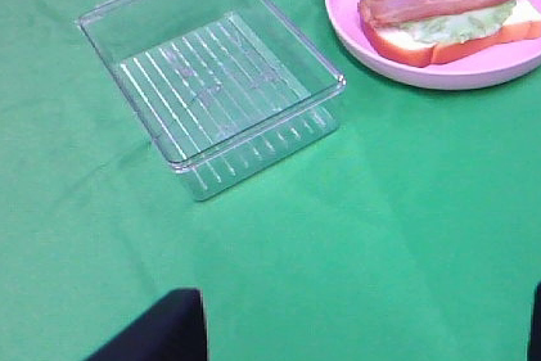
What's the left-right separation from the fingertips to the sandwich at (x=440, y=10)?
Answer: 7 cm right
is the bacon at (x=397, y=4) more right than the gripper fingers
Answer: Yes
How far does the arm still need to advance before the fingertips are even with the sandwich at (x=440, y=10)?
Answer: 42 cm
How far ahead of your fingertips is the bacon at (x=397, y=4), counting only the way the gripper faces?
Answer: 43 cm
